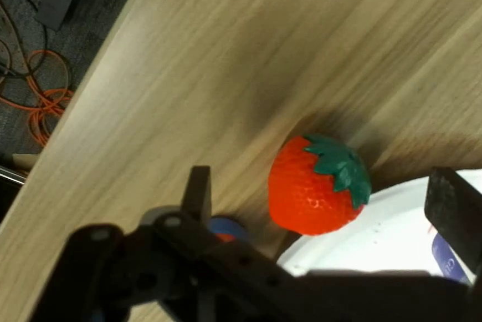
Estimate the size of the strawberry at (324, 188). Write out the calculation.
Actual size ≈ 4.4 cm
Opposite edges: (270, 171), (367, 203)
Size in the image = √((367 − 270)² + (203 − 171)²) = 102 px
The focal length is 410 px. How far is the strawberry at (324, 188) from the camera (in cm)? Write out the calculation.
Distance = focal length × actual size ÷ size in the image = 410 × 4.4 ÷ 102 = 17.7 cm
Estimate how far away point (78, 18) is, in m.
1.237
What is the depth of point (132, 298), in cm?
11.2
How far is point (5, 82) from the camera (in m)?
1.316
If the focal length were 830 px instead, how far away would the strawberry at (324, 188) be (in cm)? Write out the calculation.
Distance = focal length × actual size ÷ size in the image = 830 × 4.4 ÷ 102 = 35.8 cm
